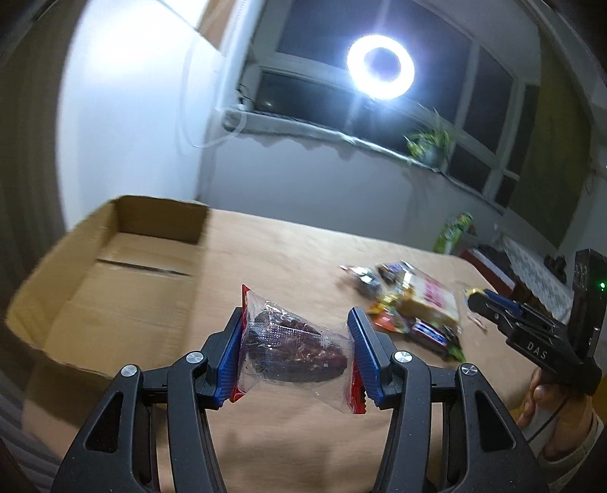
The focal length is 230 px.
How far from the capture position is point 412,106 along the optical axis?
1.336 metres

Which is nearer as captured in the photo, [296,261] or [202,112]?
[296,261]

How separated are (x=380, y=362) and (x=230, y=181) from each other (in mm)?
853

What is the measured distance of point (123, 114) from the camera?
0.221m

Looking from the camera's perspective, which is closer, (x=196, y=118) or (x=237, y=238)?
(x=237, y=238)

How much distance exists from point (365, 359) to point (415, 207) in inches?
40.69

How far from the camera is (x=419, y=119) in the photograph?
4.566 ft

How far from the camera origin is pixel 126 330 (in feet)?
0.591

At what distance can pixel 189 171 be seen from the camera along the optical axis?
619mm

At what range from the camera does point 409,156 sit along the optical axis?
2.680 ft

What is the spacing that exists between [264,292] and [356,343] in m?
0.208

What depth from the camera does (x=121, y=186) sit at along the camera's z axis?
281 millimetres

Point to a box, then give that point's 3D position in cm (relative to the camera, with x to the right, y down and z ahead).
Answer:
(114,266), at (-24.8, 1.8, 24.1)

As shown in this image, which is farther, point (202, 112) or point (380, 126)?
point (380, 126)

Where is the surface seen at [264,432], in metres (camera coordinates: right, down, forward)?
(-0.028, 0.147, 0.147)

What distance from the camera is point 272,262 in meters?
0.352

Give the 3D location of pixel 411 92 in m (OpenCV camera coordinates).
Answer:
(0.832, -1.190, 1.279)

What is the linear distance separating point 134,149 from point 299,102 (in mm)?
1373
